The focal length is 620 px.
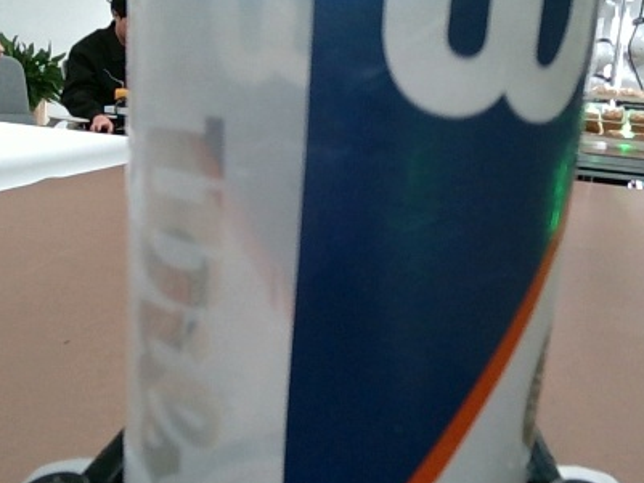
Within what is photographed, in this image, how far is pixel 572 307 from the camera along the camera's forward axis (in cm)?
48.1

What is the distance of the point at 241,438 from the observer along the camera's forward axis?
0.275 ft

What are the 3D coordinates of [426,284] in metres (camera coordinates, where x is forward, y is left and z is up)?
(0.077, -0.013, -0.005)

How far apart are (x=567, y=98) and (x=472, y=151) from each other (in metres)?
0.016

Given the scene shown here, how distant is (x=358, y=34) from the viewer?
0.223ft

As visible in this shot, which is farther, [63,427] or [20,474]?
[63,427]

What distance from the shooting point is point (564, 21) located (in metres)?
0.073

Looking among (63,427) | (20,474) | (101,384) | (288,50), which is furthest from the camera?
(101,384)

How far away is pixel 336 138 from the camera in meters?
0.071

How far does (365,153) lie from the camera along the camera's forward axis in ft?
0.235

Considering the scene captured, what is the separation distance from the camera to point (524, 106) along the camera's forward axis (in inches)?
2.91

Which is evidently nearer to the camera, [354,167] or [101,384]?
[354,167]

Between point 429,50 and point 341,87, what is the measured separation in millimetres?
11

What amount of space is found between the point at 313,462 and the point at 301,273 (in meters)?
0.025

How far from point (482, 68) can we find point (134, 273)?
2.18 inches

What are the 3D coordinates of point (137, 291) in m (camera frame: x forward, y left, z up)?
(0.091, 0.026, -0.007)

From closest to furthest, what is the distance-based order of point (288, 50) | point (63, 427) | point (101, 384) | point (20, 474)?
1. point (288, 50)
2. point (20, 474)
3. point (63, 427)
4. point (101, 384)

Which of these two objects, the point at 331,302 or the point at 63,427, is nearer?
the point at 331,302

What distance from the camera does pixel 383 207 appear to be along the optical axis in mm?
73

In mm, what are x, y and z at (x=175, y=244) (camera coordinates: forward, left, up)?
(82, 19, 0)

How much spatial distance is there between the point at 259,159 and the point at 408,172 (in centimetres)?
1.8

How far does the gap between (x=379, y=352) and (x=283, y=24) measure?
0.041 metres

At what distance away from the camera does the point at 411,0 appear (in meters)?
0.067
